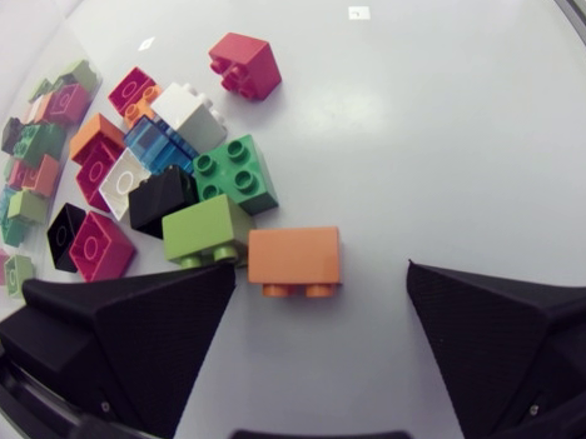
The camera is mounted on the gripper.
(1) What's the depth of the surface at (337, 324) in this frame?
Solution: About 11.6 cm.
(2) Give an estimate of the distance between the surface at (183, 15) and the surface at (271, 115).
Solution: About 17.7 cm.
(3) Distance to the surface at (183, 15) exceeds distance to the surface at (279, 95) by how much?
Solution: About 5.5 cm.
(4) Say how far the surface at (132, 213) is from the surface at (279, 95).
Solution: About 10.2 cm.
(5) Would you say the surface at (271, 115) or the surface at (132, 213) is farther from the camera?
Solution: The surface at (271, 115).
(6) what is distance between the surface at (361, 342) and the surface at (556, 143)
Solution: About 15.7 cm.
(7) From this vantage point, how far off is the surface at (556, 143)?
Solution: About 10.8 cm.
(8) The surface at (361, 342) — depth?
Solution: About 11.1 cm.
